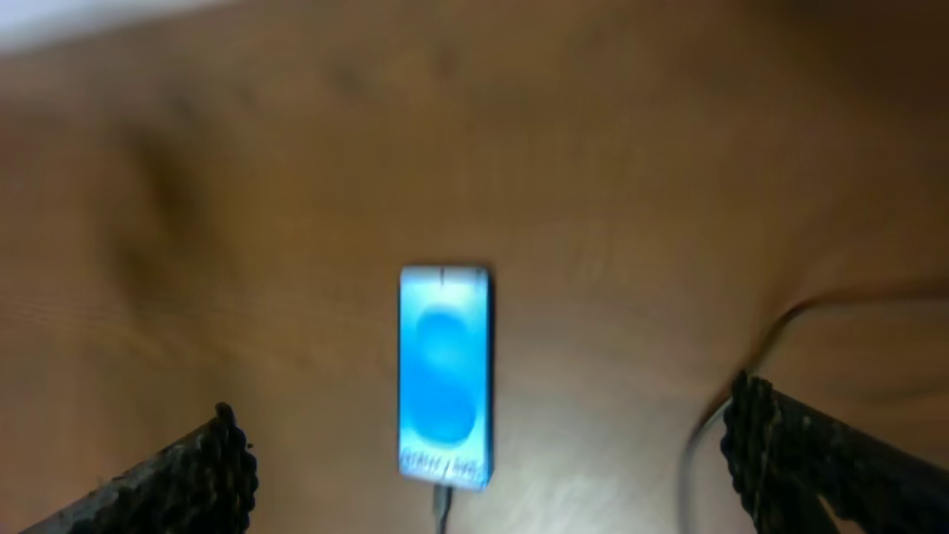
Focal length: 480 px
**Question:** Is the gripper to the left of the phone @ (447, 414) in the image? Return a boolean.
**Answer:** false

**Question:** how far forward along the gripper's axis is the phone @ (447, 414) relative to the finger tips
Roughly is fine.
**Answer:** 210 mm

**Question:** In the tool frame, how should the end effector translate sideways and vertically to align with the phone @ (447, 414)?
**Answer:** 19 mm left and 181 mm down

